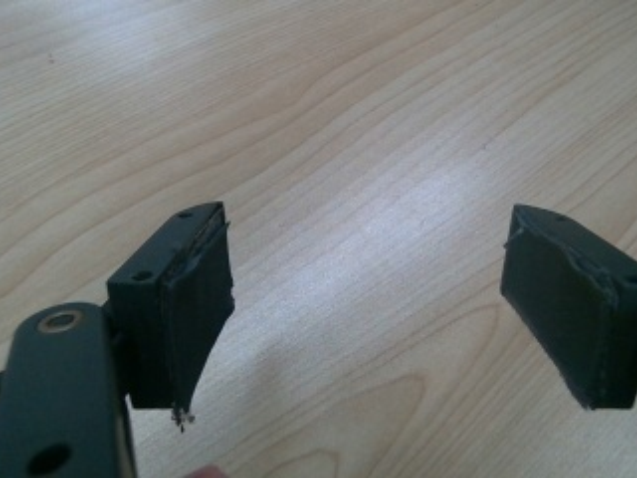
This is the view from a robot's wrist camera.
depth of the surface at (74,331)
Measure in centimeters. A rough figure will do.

Its depth is about 7 centimeters.

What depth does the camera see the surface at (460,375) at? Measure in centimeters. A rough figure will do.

Around 14 centimeters.

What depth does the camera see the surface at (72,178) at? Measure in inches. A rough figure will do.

It's 7 inches away.

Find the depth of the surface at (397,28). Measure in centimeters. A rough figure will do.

It's 22 centimeters away.

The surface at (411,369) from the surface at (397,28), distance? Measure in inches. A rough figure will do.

Approximately 7 inches.

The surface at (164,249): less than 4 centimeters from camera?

no

